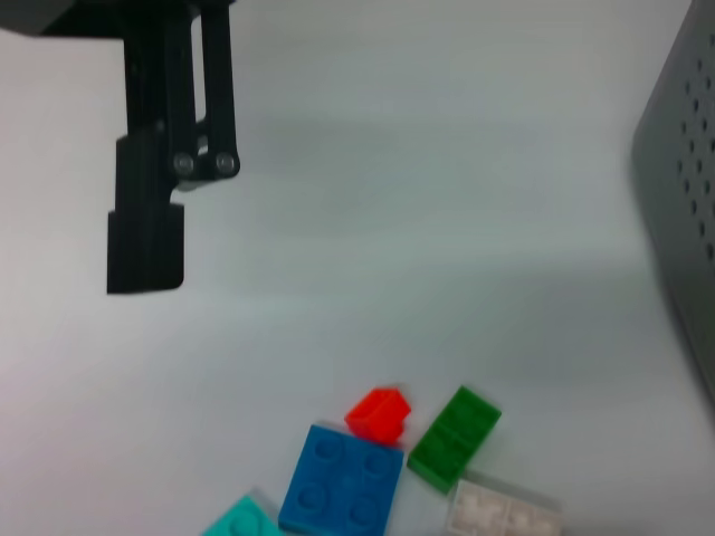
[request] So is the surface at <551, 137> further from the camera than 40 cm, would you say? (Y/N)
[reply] N
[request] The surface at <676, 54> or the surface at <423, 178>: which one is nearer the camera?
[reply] the surface at <676, 54>
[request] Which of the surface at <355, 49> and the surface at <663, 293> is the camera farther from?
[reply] the surface at <355, 49>
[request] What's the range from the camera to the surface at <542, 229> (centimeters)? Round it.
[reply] approx. 28 cm
